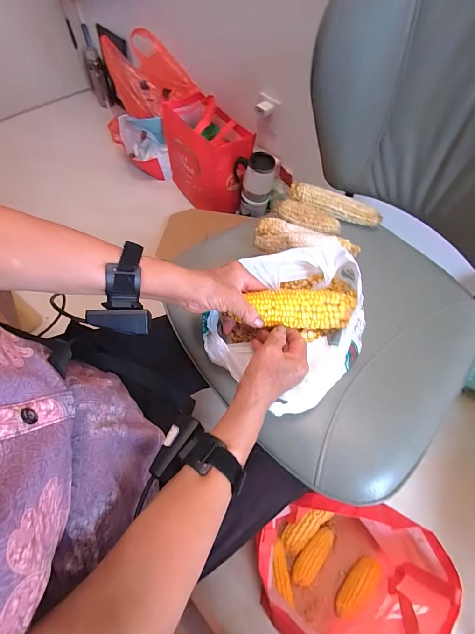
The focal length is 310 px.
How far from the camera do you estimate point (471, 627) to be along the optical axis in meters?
0.666

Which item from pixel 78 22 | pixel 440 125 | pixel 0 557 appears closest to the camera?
pixel 0 557

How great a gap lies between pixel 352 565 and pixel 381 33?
0.979m

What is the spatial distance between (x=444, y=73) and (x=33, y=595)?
2.214 ft

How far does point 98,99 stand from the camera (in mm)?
1534

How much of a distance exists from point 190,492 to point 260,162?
957 millimetres

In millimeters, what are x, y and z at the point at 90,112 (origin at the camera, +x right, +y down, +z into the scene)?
(-721, -1003, 1504)

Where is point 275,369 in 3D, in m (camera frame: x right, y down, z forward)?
(0.043, 0.059, 0.342)

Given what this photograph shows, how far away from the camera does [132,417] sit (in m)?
0.348

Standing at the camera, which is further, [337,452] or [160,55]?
[160,55]

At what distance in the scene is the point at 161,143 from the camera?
1.184m

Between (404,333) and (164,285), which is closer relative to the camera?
(164,285)

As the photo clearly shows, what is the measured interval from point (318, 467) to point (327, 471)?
12mm

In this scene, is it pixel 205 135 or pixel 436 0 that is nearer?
pixel 436 0

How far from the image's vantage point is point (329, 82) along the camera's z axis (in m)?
0.500

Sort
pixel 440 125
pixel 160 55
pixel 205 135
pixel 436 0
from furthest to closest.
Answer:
pixel 160 55
pixel 205 135
pixel 440 125
pixel 436 0

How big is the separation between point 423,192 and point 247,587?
84.2 centimetres

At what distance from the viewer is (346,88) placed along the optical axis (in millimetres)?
491

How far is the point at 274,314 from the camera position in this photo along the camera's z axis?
400mm

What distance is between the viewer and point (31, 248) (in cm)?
28.6

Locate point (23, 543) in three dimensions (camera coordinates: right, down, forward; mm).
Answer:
(-115, 121, 164)

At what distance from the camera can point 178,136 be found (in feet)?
3.409

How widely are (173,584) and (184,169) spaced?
3.729ft
